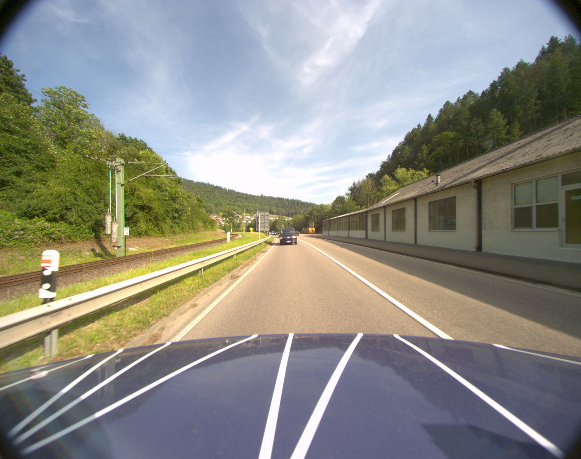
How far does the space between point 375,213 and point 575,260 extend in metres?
17.4

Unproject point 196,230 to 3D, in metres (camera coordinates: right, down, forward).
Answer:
(-23.75, -0.26, 50.72)

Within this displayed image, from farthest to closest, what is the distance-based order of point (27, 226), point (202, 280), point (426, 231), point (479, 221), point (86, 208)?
point (86, 208)
point (27, 226)
point (426, 231)
point (479, 221)
point (202, 280)

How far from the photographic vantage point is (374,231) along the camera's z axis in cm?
2439

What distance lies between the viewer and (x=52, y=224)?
19439mm

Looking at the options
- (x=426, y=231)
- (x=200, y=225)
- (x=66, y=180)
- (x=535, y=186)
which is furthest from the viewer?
(x=200, y=225)

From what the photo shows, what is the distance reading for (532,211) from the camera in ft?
26.4

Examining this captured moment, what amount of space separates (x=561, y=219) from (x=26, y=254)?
27.9 meters

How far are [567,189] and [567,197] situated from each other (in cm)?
29

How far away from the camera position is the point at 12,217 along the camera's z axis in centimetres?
1693

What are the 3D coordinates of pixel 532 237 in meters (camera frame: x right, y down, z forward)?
(9.43, 0.20, 7.98)

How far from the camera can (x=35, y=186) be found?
60.1 feet

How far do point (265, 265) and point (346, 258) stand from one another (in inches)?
181

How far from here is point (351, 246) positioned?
738 inches

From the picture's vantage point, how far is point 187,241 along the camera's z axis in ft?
117

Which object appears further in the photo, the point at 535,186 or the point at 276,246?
the point at 276,246

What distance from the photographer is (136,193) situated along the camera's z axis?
24909 millimetres

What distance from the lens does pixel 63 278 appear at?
782 cm

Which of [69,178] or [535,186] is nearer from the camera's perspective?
[535,186]

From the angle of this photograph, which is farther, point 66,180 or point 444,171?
point 66,180

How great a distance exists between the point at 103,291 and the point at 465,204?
51.7 ft

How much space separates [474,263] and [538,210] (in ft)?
9.82

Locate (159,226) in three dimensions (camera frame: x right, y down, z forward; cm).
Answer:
(-2149, -91, 3325)
